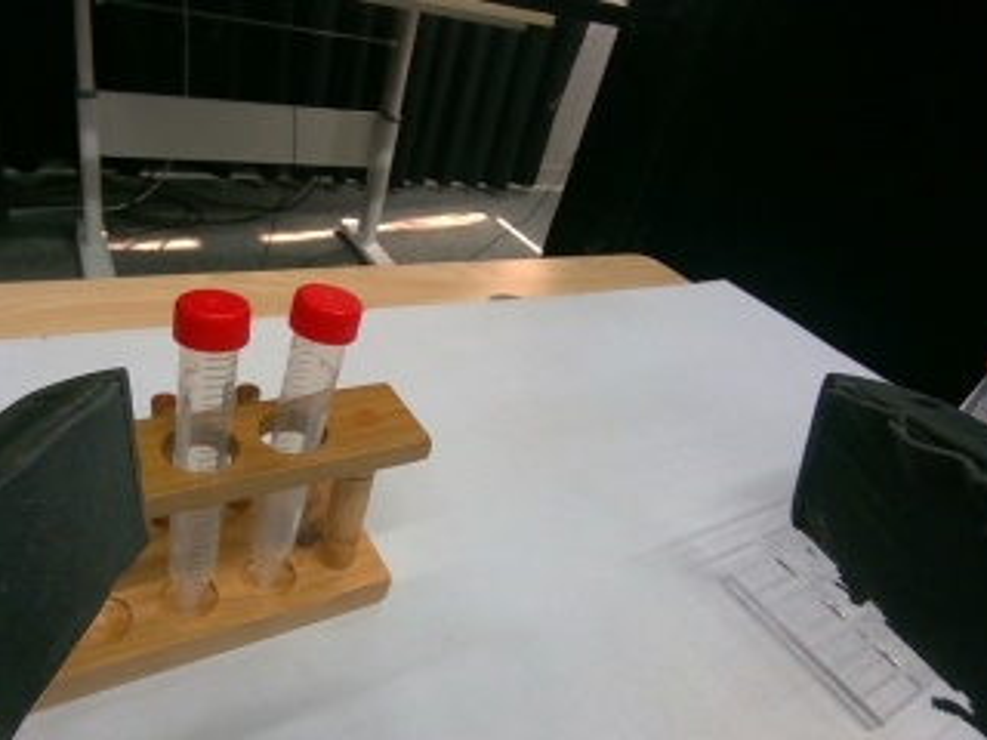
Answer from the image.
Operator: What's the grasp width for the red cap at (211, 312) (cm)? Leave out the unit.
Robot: 2.0
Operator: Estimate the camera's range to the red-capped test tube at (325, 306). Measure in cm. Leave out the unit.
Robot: 19.5
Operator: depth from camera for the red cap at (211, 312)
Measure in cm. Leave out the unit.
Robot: 18.1
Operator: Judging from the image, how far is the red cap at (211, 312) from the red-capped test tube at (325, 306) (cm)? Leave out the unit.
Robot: 3.3
